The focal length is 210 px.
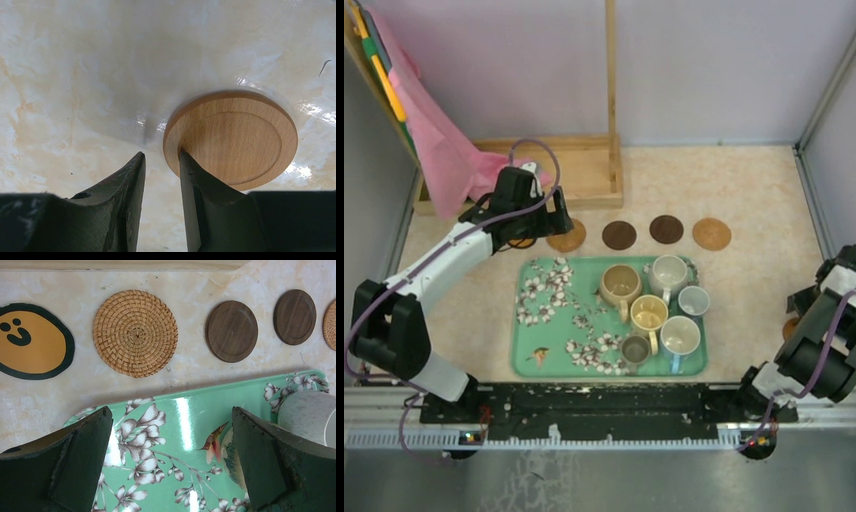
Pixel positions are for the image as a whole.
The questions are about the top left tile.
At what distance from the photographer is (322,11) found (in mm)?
95

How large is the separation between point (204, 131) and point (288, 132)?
0.051m

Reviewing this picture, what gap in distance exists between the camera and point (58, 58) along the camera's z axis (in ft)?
0.395

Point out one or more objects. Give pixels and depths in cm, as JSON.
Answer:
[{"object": "light wooden coaster", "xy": [233, 138], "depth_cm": 13.3}]

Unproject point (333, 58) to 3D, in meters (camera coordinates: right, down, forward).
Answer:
(0.087, -0.036, 0.107)

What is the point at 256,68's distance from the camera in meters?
0.113

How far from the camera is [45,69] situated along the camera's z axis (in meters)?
0.126

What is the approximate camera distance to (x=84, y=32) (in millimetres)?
110

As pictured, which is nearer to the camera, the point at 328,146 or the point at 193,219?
the point at 193,219

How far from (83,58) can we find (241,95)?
0.094 meters

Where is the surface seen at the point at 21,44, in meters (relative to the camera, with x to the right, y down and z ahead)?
(-0.085, -0.048, 0.117)

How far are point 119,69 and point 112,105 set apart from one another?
0.088 ft

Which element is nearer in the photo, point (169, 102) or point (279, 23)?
point (279, 23)

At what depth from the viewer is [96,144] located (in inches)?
6.32

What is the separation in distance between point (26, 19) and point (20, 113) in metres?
0.070

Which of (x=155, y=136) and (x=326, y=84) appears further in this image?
(x=155, y=136)

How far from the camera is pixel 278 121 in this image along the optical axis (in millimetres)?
121

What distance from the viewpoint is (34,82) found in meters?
0.132
